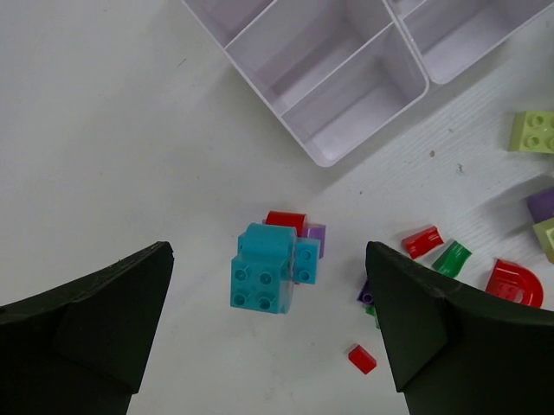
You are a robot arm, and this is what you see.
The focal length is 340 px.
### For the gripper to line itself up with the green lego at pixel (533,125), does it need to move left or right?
Right.

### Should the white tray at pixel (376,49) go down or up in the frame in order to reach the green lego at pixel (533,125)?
Down.

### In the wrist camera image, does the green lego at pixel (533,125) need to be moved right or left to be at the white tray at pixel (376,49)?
Left.

